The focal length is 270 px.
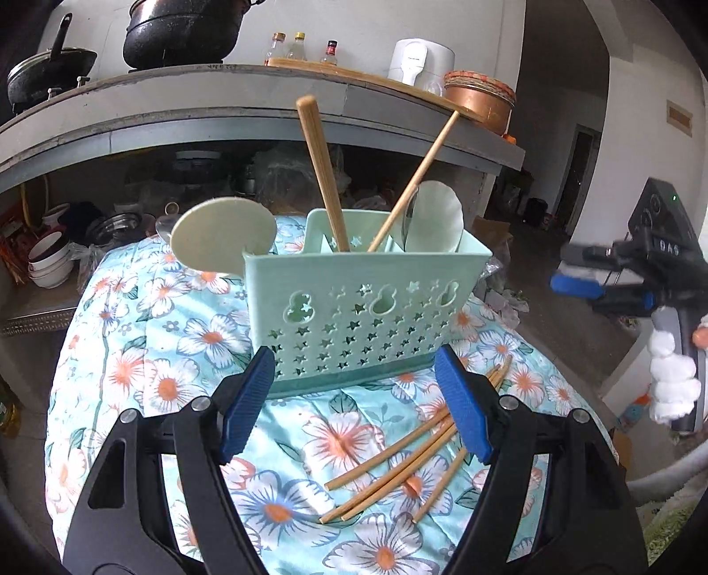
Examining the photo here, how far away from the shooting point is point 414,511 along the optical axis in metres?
0.14

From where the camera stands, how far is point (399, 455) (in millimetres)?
183

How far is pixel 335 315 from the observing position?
18.2 cm

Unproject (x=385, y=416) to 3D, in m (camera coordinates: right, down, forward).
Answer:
(0.025, 0.114, 0.208)

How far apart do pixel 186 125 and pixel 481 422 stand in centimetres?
47.0

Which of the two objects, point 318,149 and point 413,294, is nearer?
point 318,149

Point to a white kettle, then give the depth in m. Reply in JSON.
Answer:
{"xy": [421, 60], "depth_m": 0.627}

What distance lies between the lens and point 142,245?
0.33 m

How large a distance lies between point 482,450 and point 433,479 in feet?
0.49

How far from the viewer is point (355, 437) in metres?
0.19

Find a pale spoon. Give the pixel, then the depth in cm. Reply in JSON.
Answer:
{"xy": [436, 219], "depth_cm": 23.1}

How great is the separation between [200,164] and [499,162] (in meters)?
0.83

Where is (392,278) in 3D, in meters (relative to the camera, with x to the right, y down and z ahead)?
(0.024, -0.002, 0.179)

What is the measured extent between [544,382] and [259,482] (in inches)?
13.11

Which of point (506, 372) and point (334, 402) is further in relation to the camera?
point (506, 372)

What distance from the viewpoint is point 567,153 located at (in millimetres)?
3139

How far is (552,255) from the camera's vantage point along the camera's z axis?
8.494 ft

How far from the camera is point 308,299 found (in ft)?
0.54

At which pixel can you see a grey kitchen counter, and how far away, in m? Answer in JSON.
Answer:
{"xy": [213, 102], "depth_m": 0.275}

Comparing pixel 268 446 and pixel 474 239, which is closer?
pixel 268 446
